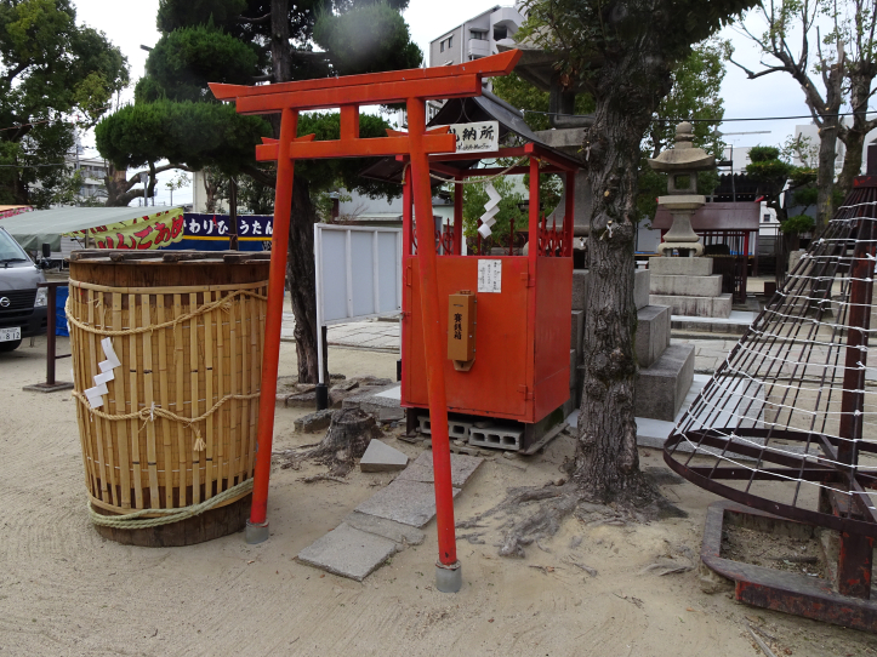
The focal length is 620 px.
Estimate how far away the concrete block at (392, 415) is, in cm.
591.4
